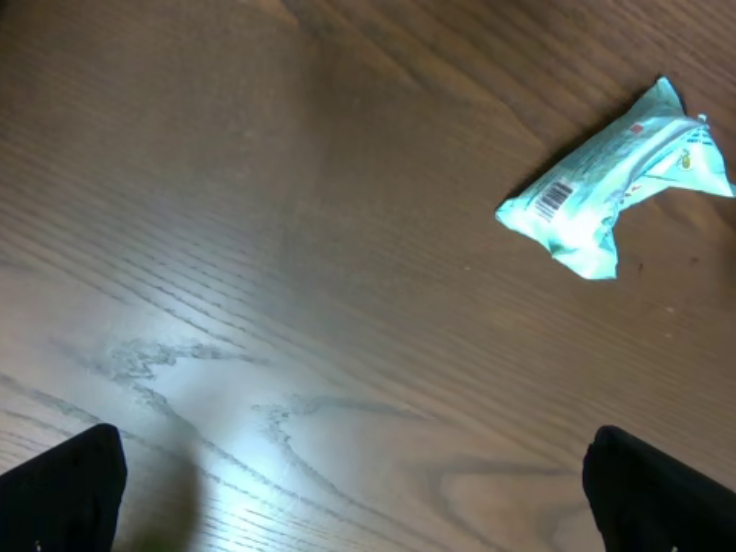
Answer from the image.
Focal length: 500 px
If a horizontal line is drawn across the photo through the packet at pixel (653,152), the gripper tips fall below it.
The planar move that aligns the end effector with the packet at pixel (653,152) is 159 mm right and 16 mm up.
